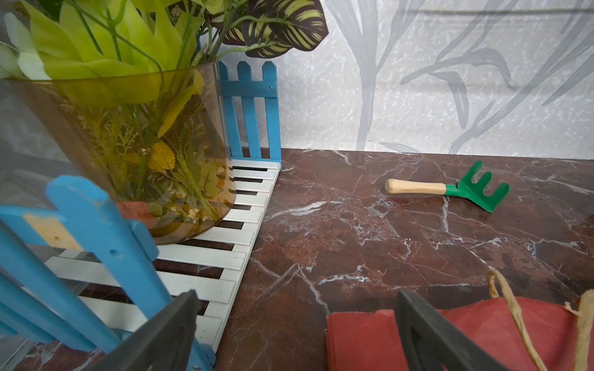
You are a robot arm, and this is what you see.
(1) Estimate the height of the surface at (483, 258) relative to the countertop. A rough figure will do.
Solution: Its height is 0.00 metres.
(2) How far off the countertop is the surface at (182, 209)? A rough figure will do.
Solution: It's 0.04 metres up.
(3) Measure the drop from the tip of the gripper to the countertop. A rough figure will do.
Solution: The drop is 0.11 metres.
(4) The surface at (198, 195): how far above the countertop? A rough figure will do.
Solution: Its height is 0.05 metres.
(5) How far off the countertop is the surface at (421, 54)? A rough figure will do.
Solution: It's 0.17 metres up.
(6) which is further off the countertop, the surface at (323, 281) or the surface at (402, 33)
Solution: It's the surface at (402, 33).
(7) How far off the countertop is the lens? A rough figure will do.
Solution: The camera is at 0.21 metres.
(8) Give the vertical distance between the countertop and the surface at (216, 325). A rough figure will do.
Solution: It's 0.02 metres up.
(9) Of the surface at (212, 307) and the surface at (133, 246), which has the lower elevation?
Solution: The surface at (212, 307) is lower.
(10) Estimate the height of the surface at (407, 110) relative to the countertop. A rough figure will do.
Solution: It's 0.07 metres up.
